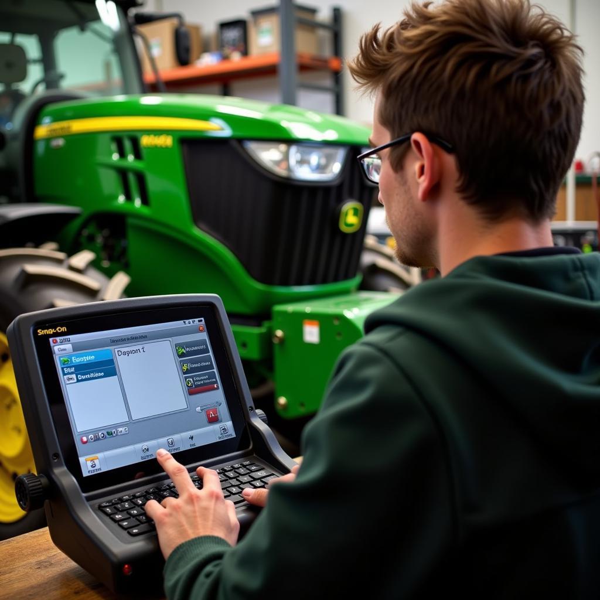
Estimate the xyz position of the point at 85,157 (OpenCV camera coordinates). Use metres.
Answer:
(-0.75, -0.50, 2.68)

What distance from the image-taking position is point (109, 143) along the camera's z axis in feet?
8.55

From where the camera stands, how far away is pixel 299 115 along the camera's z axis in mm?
2537

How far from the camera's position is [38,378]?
0.90 metres

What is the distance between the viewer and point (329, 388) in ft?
2.36

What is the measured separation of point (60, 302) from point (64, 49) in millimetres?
1272

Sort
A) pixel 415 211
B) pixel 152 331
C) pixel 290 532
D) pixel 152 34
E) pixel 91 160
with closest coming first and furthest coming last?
1. pixel 290 532
2. pixel 415 211
3. pixel 152 331
4. pixel 91 160
5. pixel 152 34

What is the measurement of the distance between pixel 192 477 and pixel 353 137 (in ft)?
5.90

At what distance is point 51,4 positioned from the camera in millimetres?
2918

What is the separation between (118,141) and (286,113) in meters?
0.59

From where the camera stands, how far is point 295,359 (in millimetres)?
2365

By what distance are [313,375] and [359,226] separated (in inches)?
25.3

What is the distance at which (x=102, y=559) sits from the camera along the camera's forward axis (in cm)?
82

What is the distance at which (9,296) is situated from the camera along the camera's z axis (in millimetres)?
2162

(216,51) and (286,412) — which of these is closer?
(286,412)

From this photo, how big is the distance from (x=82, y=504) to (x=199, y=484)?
0.15m

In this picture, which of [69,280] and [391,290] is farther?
[391,290]

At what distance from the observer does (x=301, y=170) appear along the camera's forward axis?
2.40 m

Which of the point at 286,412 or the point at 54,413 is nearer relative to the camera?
the point at 54,413

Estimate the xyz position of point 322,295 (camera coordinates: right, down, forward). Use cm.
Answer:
(8, -2, 262)

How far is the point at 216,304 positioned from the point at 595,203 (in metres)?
4.02

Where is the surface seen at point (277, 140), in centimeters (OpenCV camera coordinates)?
(-7, -49, 236)

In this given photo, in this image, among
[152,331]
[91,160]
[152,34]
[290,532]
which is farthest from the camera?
[152,34]
